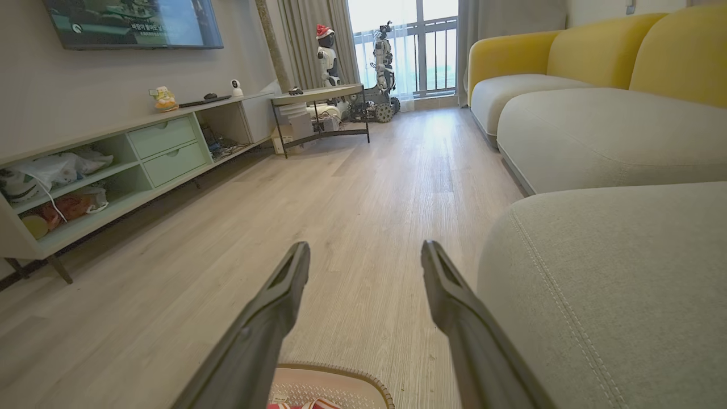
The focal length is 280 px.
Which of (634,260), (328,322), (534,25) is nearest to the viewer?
(634,260)

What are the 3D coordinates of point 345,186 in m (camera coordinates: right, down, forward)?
(-0.094, -0.100, 1.590)

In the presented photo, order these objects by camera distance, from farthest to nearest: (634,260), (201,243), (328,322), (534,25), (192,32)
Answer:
(534,25)
(192,32)
(201,243)
(328,322)
(634,260)

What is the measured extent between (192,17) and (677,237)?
109.33 inches

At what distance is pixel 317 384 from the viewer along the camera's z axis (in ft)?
1.498

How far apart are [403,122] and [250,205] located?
194.4 cm

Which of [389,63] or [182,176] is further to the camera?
[389,63]

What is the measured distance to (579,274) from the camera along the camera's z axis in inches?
12.07

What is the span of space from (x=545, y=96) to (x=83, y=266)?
219.8cm

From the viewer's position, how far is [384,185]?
152.3cm

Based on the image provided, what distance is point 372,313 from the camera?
74.7 cm

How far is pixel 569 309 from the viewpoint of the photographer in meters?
0.279

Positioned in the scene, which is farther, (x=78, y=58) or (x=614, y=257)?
(x=78, y=58)

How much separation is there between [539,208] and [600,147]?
381mm

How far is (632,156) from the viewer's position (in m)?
0.580

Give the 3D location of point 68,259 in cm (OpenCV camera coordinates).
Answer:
(-139.6, 26.6, 129.2)

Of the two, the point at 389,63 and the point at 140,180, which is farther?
the point at 389,63

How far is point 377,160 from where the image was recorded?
1919 millimetres

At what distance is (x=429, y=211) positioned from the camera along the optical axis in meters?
1.193

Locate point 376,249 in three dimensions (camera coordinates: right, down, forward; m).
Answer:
(0.050, 0.163, 1.002)

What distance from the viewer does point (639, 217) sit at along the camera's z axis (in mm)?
359

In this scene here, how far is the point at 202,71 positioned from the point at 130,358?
7.040ft

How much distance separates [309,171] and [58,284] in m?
1.323
